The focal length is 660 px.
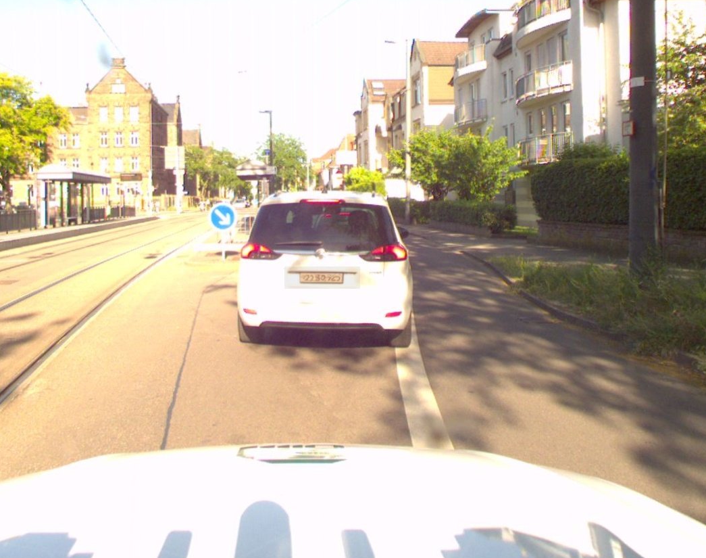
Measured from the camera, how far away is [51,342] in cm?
705

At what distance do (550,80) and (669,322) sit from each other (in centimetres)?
2204

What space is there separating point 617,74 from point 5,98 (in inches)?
2010

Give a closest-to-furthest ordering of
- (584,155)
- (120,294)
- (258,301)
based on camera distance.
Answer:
1. (258,301)
2. (120,294)
3. (584,155)

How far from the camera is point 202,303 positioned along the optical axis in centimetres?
949

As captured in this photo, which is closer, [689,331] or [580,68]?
[689,331]

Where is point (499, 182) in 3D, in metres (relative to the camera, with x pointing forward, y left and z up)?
(28.98, -6.21, 4.19)

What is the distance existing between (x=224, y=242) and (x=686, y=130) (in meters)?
12.6

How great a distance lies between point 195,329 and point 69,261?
33.8 ft

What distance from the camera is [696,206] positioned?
42.7 ft

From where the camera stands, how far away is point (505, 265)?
14138 mm

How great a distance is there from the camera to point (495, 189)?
95.6 feet

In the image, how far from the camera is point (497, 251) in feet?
58.8

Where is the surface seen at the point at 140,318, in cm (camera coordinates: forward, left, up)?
(847, 281, -50)

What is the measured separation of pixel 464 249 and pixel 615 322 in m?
11.4

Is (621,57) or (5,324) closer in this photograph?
(5,324)

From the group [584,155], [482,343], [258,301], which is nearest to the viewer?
[258,301]

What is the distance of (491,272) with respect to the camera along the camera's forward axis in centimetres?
1418

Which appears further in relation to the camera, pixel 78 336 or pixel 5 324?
pixel 5 324

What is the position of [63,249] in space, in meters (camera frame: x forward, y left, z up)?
(21.00, 9.73, 0.97)

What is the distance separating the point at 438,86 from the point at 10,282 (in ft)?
137

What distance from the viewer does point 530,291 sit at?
10.8 m

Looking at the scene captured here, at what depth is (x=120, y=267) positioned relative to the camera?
48.8 ft
